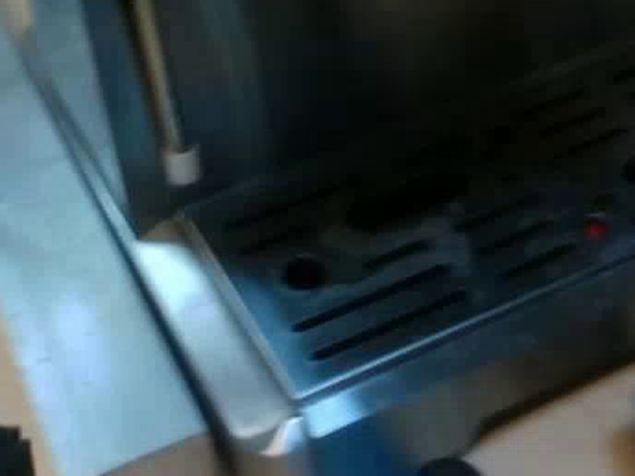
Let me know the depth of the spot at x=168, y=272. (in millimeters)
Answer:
437
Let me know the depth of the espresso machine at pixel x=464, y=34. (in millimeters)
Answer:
472
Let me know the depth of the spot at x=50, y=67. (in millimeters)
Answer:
518
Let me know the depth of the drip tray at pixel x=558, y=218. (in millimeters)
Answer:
439
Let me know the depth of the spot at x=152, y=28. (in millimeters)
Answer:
393
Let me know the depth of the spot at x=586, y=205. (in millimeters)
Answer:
443
